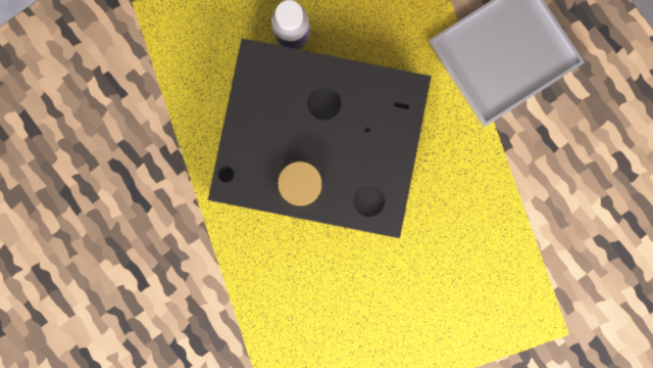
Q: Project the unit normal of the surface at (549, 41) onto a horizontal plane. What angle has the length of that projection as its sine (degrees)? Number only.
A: 0
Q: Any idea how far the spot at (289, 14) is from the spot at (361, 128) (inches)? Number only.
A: 6
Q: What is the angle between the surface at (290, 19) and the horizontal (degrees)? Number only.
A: 1
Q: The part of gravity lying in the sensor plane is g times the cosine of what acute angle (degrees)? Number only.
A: 87
